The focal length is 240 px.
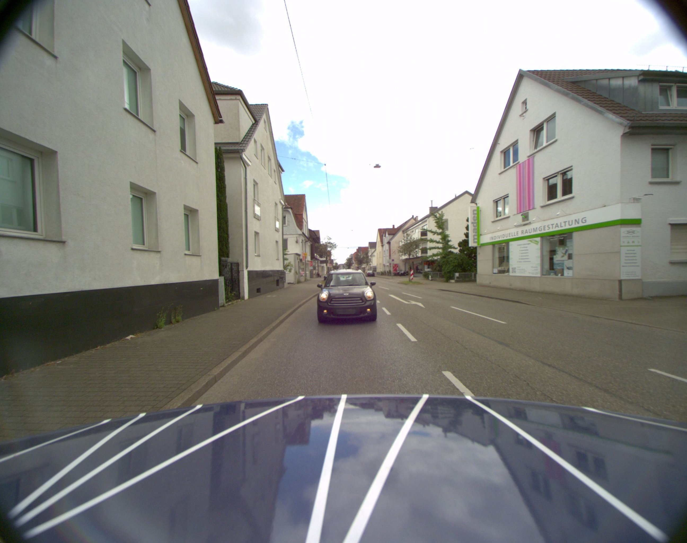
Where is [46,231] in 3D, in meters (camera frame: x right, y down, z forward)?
(-4.83, -0.69, 3.91)

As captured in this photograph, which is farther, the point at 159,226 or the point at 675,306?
the point at 675,306

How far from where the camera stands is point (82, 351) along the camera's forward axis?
4301 millimetres

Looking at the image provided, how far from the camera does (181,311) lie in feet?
22.9

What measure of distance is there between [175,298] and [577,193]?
54.7ft

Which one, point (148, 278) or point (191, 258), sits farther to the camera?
point (191, 258)

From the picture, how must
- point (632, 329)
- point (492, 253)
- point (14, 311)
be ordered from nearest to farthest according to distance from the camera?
point (14, 311), point (632, 329), point (492, 253)

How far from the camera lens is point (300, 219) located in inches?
1246

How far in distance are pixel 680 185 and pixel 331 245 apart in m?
24.9

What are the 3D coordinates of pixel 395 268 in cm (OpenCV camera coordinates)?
(1062, -127, 5046)

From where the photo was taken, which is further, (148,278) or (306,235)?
(306,235)

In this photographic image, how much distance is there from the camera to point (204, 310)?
26.6 ft

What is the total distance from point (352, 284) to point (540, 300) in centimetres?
880

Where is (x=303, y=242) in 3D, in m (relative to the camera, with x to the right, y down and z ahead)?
(-5.46, -4.16, 32.19)

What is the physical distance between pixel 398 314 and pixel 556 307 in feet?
21.9

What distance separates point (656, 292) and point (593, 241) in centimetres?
278

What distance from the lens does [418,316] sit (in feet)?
27.0

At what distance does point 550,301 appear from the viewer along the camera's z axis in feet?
35.5

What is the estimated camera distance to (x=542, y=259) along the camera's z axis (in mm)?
13109

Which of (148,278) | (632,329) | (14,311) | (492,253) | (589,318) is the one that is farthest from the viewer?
(492,253)

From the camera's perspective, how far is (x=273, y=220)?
57.2 feet

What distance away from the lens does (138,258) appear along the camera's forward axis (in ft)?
18.2

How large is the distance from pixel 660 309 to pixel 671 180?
5.70 m
